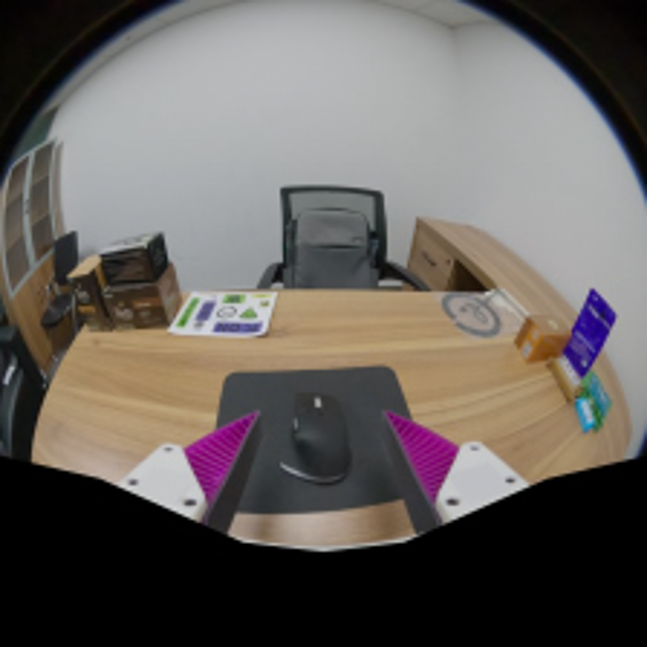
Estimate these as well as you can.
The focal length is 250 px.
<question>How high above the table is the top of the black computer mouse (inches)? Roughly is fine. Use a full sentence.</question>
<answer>Measured up from the table, the highest point of the black computer mouse is at 2 inches.</answer>
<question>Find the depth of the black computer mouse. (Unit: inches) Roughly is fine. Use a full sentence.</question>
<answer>The black computer mouse sits 9 inches from the camera.</answer>
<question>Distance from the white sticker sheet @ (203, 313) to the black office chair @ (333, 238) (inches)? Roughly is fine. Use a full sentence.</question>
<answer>In the real scene, the black office chair @ (333, 238) and the white sticker sheet @ (203, 313) are separated by 22 inches, point to point.</answer>
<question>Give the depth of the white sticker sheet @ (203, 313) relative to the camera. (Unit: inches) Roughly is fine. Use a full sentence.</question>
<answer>The white sticker sheet @ (203, 313) sits 18 inches from the camera.</answer>
